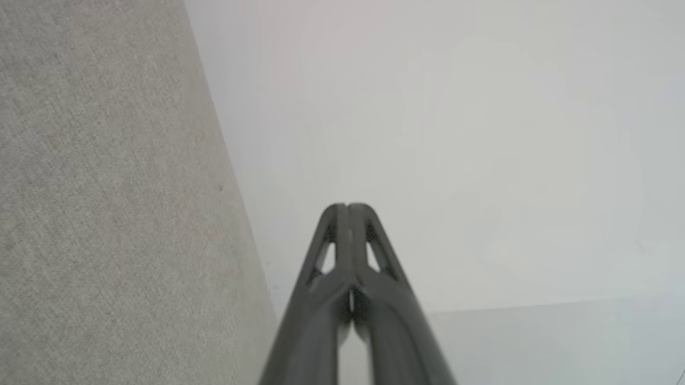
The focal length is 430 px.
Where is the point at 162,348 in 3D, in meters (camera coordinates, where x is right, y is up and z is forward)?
(-0.115, -0.099, 0.285)

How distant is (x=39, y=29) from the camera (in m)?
0.191

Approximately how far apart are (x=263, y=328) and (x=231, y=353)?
0.383 ft

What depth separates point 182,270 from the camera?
1.035 feet

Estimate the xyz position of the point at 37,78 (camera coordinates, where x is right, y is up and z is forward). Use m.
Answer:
(-0.139, 0.052, 0.191)

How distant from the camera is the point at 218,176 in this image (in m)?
0.411

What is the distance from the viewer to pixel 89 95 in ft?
0.734

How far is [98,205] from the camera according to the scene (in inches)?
9.02

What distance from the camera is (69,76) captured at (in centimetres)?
21.0

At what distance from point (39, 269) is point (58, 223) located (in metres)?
0.022

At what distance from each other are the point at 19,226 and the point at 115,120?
0.282 ft

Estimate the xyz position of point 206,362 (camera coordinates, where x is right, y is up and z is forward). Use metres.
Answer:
(-0.106, -0.132, 0.348)

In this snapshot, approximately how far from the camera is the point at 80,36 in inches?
8.61

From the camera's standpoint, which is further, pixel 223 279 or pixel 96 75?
pixel 223 279

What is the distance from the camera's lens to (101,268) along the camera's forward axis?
0.752 feet

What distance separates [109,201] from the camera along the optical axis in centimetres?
23.8

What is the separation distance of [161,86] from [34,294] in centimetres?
16.6

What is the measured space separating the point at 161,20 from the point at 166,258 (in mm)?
175

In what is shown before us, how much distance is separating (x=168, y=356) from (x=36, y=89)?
18.6 cm
